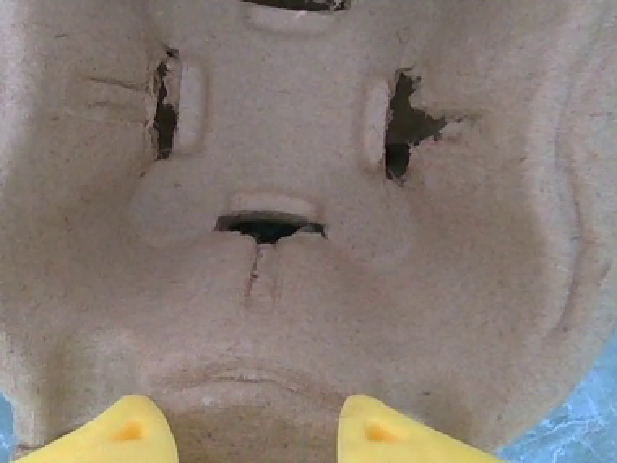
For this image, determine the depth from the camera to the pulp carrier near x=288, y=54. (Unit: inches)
4.6 inches
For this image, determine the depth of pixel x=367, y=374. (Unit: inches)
3.8 inches
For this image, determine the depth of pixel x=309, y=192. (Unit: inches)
4.8 inches
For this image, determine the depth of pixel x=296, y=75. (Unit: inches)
4.6 inches
